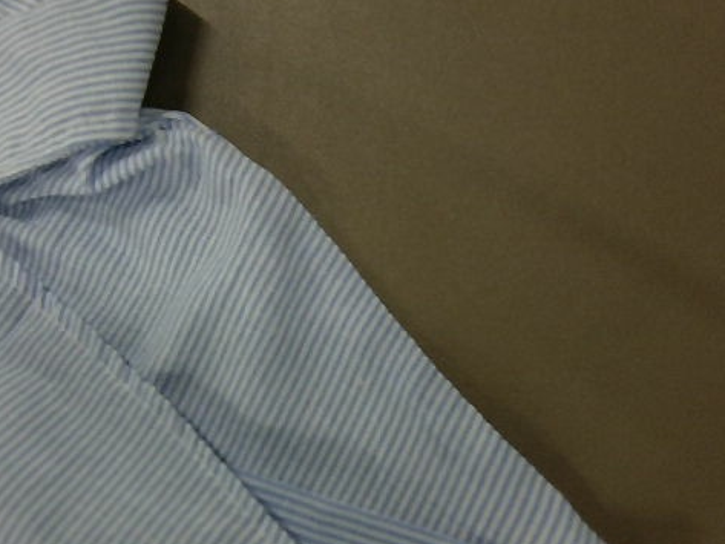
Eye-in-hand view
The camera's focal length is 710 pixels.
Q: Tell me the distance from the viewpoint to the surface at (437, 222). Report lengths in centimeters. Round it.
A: Close to 18 cm.
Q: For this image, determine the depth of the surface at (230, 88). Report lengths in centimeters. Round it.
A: It's roughly 19 cm from the lens.
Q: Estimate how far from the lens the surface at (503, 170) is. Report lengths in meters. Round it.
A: 0.18 m.
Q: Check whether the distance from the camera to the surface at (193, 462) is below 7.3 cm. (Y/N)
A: N
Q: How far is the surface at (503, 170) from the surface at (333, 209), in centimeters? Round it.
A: 4 cm or so.
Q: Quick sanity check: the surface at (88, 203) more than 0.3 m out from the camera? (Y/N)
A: N
